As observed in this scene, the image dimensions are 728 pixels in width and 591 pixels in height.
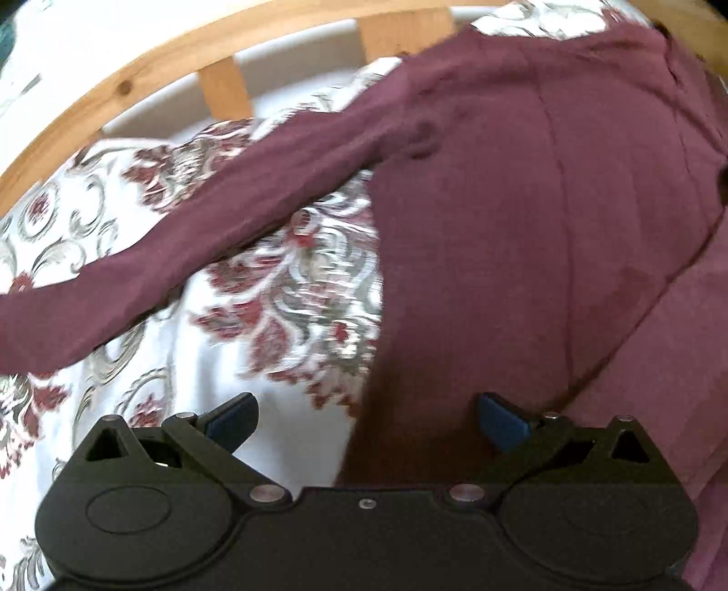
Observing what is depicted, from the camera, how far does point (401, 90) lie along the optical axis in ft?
0.722

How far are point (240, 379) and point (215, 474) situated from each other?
0.355 ft

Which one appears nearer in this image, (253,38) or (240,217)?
(240,217)

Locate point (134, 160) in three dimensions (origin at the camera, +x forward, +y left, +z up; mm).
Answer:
(282, 256, 169)

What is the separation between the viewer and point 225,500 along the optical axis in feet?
0.179

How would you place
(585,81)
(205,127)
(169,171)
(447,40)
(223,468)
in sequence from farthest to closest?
(205,127) → (169,171) → (447,40) → (585,81) → (223,468)

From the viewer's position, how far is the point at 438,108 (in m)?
0.193

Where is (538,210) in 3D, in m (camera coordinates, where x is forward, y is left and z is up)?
(0.167, -0.094, 0.058)

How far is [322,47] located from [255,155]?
0.204 meters

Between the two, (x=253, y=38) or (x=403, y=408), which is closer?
(x=403, y=408)

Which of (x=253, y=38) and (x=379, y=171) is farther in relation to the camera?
(x=253, y=38)

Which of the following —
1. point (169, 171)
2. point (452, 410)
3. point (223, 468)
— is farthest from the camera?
point (169, 171)

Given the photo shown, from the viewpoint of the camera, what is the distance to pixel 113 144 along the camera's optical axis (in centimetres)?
28.0

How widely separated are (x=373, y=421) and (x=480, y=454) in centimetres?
5.2

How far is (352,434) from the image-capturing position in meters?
0.157

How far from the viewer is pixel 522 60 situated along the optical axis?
189mm

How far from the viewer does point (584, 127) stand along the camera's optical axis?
0.176 meters

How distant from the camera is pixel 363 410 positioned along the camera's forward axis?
16.1 centimetres

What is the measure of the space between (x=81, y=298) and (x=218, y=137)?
0.677 ft

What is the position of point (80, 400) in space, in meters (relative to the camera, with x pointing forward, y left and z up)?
(0.178, 0.211, -0.063)

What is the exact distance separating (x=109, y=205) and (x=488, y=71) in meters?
0.368

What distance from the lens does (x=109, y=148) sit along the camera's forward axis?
0.277 metres

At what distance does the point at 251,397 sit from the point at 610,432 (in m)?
0.127
